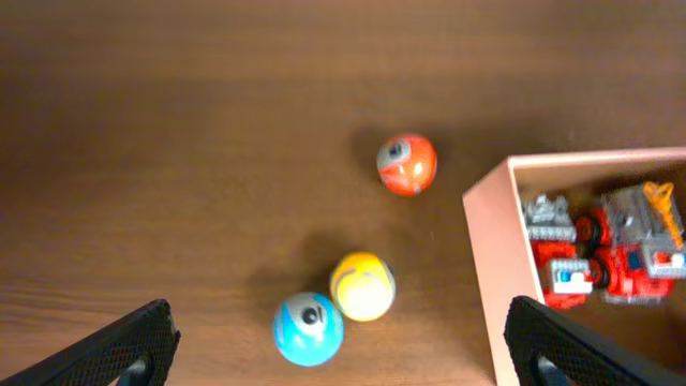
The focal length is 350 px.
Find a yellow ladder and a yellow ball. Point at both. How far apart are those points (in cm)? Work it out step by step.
Yellow ladder: pixel (658, 192), depth ≈ 30.2 cm
Yellow ball: pixel (362, 282), depth ≈ 28.8 cm
Gap in the image plane ≈ 27.1 cm
Depth gap = 30.2 - 28.8 = 1.4 cm
Total distance = √(gap in the image plane² + depth gap²) = √(27.1² + 1.4²) = 27.1 cm
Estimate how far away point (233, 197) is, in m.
0.366
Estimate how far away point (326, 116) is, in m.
0.402
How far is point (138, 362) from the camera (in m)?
0.080
